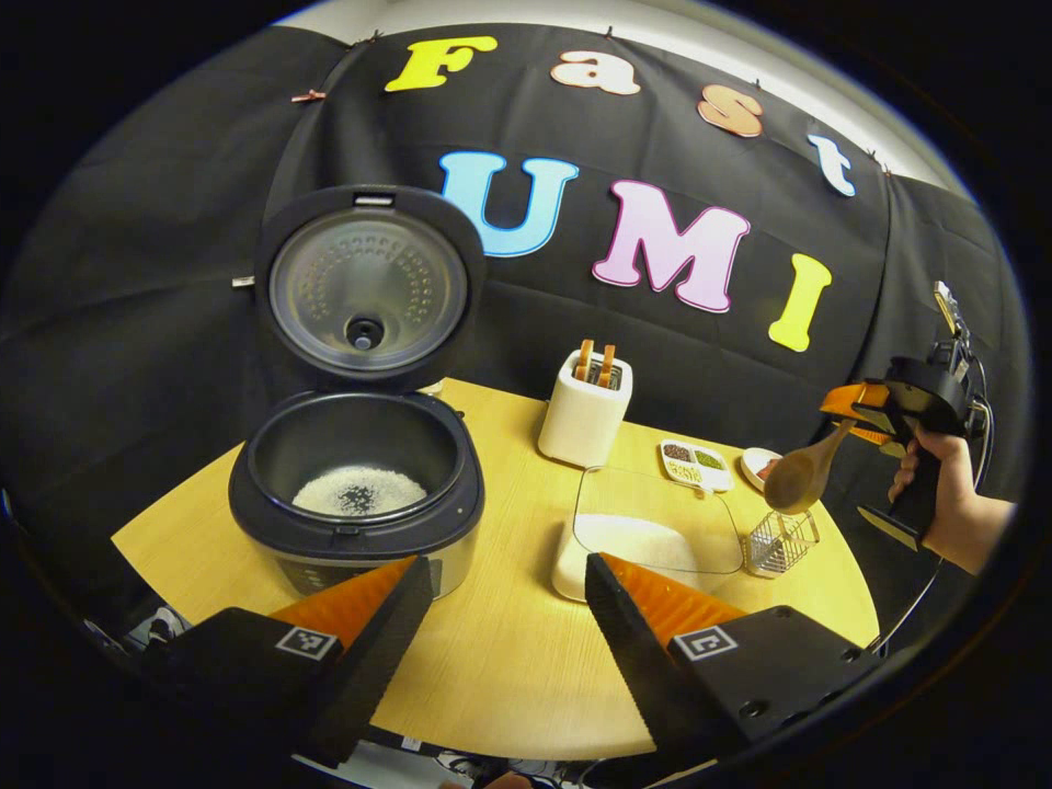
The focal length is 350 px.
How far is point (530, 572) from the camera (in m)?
0.37
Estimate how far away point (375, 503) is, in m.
0.36
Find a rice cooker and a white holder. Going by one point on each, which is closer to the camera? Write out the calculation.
Rice cooker: pixel (356, 489), depth ≈ 36.9 cm
White holder: pixel (584, 414), depth ≈ 54.0 cm
Depths: 36.9 < 54.0
Closer: rice cooker
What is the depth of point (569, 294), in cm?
76.4
